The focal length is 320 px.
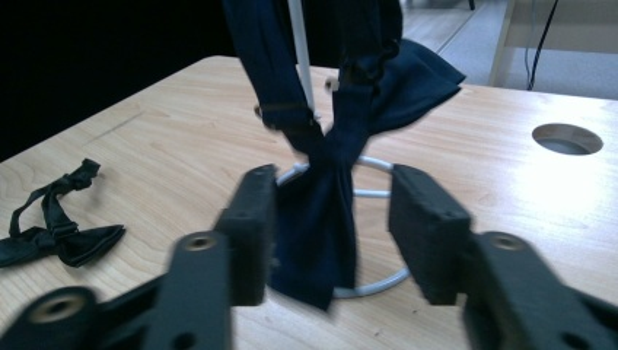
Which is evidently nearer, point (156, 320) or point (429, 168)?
point (156, 320)

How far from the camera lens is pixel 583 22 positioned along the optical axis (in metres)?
1.05

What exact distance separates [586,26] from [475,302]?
4.679 feet

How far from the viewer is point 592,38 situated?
106.5cm

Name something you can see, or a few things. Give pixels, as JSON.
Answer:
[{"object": "hanging dark bow tie", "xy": [321, 219]}]

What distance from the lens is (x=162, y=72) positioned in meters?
1.13

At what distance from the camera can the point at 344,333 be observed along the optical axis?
17.7 centimetres

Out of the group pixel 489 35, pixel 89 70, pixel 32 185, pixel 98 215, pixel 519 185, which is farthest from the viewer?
pixel 489 35

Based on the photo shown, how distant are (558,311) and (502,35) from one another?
1.46 m

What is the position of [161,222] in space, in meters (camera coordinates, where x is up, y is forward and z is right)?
(-0.040, 0.265, -0.123)

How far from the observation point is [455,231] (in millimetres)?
72

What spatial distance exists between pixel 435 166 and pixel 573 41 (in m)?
1.24

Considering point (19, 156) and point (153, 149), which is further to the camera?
point (19, 156)

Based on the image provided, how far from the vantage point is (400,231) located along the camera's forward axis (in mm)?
92

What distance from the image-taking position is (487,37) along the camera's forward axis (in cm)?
214.3

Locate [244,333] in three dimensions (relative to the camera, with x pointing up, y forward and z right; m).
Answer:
(-0.093, 0.184, -0.037)

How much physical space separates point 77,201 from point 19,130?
728mm

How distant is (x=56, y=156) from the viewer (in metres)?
0.38
